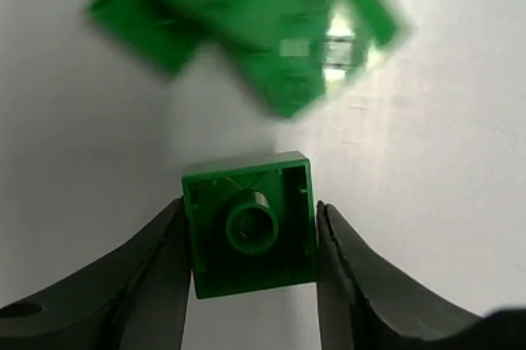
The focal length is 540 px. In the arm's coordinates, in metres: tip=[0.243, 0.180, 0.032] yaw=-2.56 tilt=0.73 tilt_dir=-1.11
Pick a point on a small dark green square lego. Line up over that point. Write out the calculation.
Small dark green square lego: pixel (248, 224)
Going straight down, the gripper lands at: (255, 215)
Offset right in the picture ≈ -0.003 m
Offset up in the picture ≈ 0.001 m
Picture right, in the arm's axes = (cos(yaw), sin(yaw)) = (cos(-2.56), sin(-2.56)) = (-0.836, -0.549)
Picture up, in the arm's axes = (-sin(yaw), cos(yaw)) = (0.549, -0.836)
Move = offset right * picture right + offset up * picture up = -0.003 * (-0.836, -0.549) + 0.001 * (0.549, -0.836) = (0.003, 0.001) m
Target = tip + move = (0.243, 0.180) + (0.003, 0.001) = (0.246, 0.181) m
Length of the move = sqrt(0.003^2 + 0.001^2) = 0.003 m
Already lined up (within 0.02 m)? 0.003 < 0.02, so yes
